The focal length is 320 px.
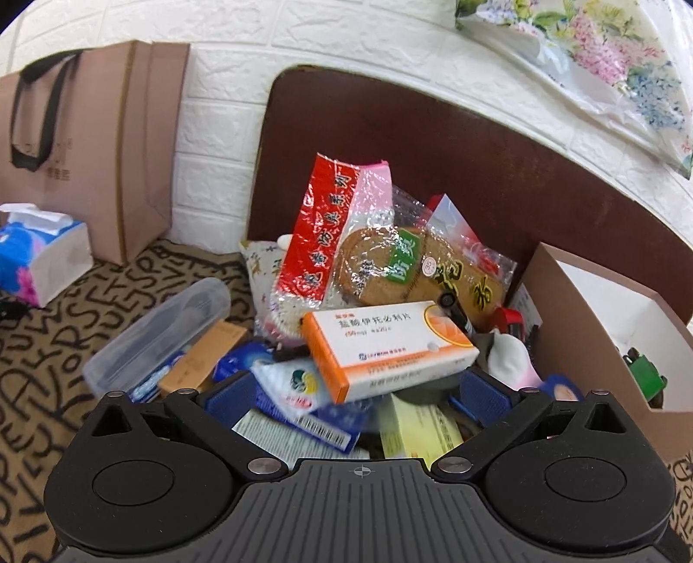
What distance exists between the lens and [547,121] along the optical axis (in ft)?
1.06

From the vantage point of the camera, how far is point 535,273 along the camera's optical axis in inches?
14.34

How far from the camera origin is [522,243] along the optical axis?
1.255 feet

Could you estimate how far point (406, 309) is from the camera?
9.90 inches

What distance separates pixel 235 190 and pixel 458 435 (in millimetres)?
376

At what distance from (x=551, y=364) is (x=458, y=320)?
134 millimetres

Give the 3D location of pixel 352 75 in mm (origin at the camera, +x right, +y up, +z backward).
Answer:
(-7, 241, -299)

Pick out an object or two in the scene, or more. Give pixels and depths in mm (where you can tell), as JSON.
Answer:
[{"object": "orange pillbox", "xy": [385, 346], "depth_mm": 212}, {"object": "dark board", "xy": [497, 173], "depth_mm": 342}, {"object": "white brick wall", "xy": [346, 34], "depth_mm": 283}, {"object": "paper bag", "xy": [87, 143]}]

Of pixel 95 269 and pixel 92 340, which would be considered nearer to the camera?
pixel 92 340

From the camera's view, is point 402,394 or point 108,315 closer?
point 402,394

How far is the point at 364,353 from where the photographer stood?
0.664 ft

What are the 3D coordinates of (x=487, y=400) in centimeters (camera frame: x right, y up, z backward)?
(4.5, -3.7, -10.2)

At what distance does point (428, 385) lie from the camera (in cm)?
22.0

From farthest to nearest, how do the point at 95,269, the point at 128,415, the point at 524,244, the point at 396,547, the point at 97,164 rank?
the point at 524,244, the point at 95,269, the point at 97,164, the point at 128,415, the point at 396,547

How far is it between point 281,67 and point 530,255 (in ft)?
1.29

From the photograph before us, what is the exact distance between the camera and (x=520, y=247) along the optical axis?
1.263ft

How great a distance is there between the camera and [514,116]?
0.33 metres

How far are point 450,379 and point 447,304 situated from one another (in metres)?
0.06
